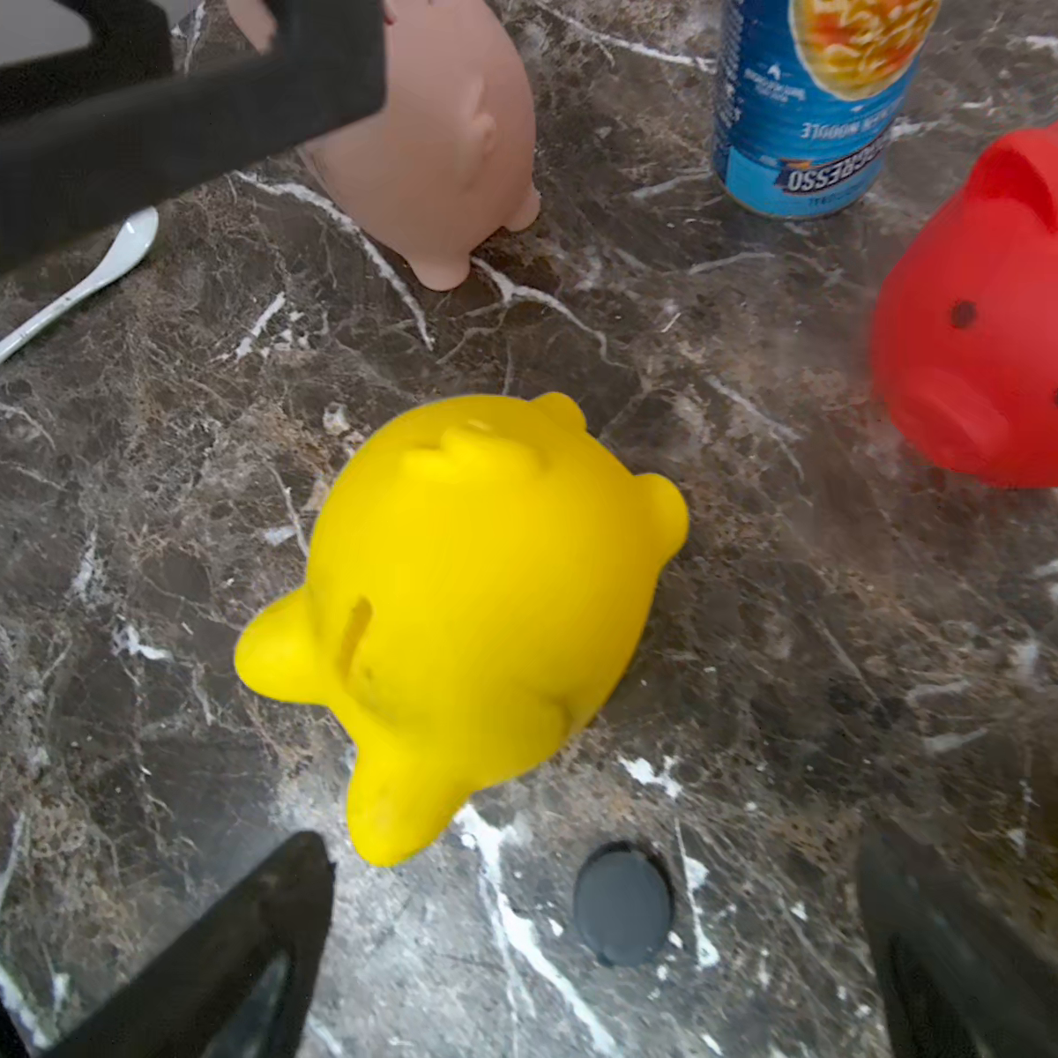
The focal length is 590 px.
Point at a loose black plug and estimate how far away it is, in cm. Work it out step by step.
Pixel: (622, 904)
Endpoints: (573, 899), (676, 908)
Span in pixels = √((676 - 573)² + (908 - 899)²) = 103 px
Physical span ≈ 3.6 cm
Distance = focal length × physical span / span in pixels = 590 × 3.6 / 103 = 20.6 cm
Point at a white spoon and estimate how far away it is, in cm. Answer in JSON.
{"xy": [70, 292], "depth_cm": 31.7}
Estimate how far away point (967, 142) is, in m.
0.29
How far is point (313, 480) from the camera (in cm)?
27.4
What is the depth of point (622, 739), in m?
0.23
